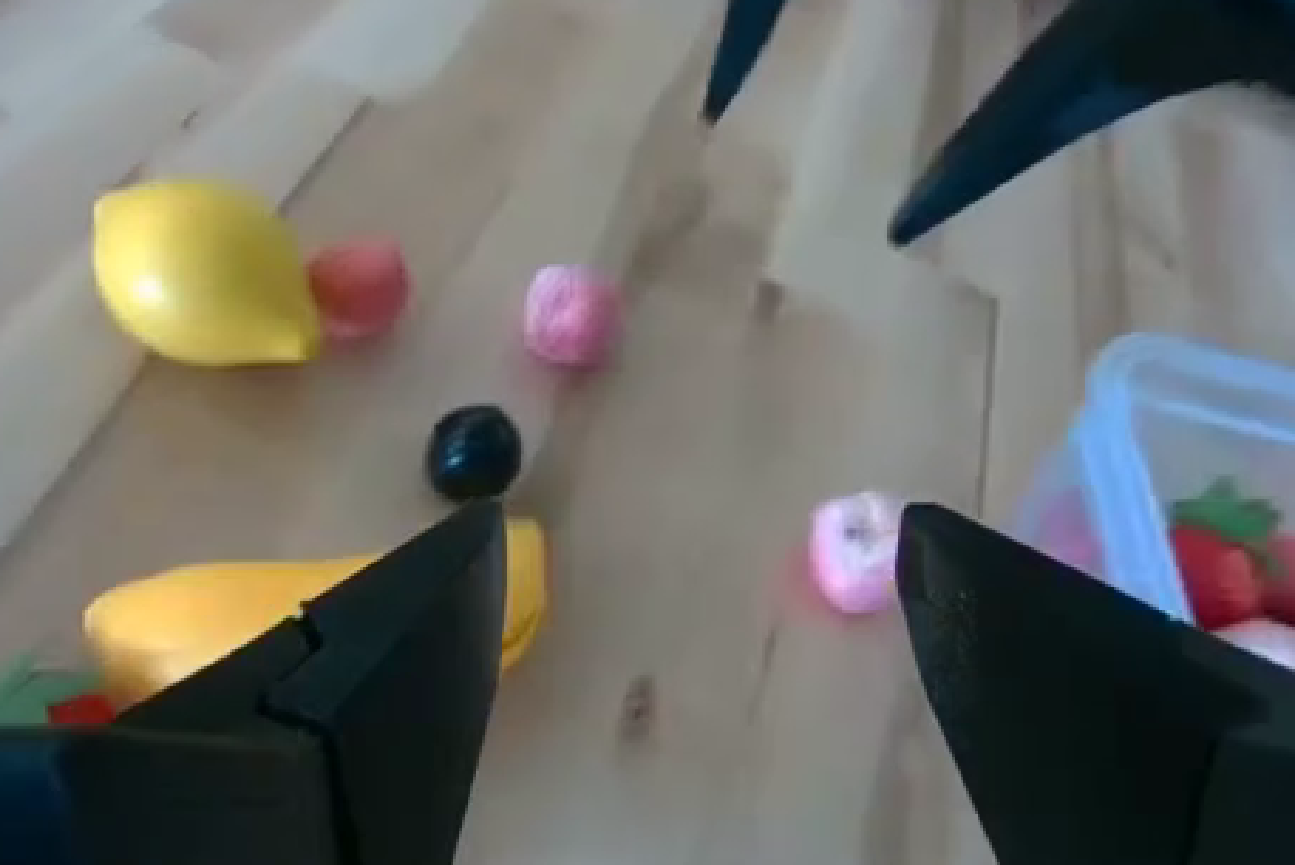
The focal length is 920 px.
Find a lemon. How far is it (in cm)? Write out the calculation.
Location: (196, 256)
Endpoints: (206, 182), (206, 364)
Apparent span = 364 - 182 = 182 px
Real span: about 4.3 cm
Depth = focal length * real span / apparent span = 920 * 4.3 / 182 = 21.7 cm
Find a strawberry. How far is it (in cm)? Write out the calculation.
Location: (1222, 526)
Endpoints: (1210, 485), (1254, 617)
Apparent span = sqrt((1254 - 1210)^2 + (617 - 485)^2) = 139 px
Real span: about 3.9 cm
Depth = focal length * real span / apparent span = 920 * 3.9 / 139 = 25.8 cm
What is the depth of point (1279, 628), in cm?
25.1
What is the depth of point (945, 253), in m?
0.348
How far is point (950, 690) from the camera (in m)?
0.092
